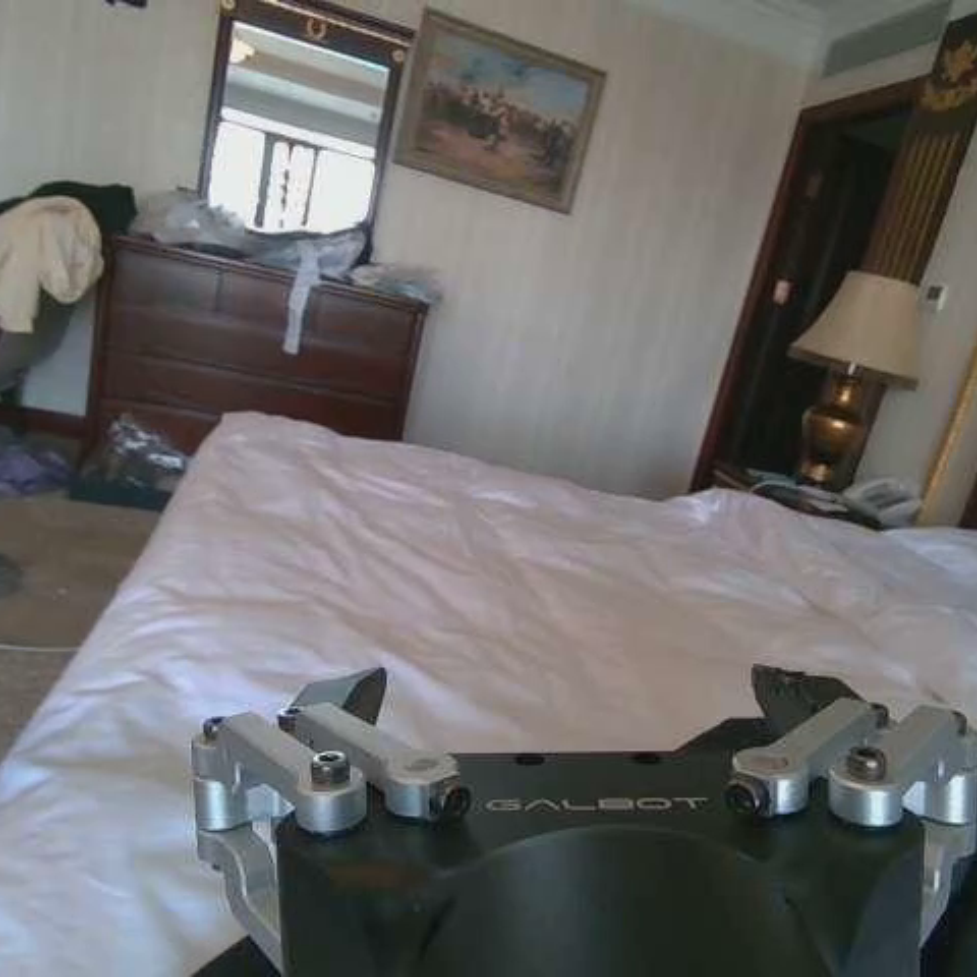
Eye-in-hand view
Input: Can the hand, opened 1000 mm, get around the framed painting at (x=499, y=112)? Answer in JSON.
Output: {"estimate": true}
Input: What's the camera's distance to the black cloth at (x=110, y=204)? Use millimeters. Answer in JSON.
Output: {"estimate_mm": 2802}
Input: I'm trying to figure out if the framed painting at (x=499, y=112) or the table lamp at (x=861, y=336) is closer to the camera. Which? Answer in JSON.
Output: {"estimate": "table lamp"}
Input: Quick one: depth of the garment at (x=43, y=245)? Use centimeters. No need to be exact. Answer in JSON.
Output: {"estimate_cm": 252}
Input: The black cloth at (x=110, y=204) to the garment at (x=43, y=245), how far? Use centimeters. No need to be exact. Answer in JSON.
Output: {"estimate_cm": 37}
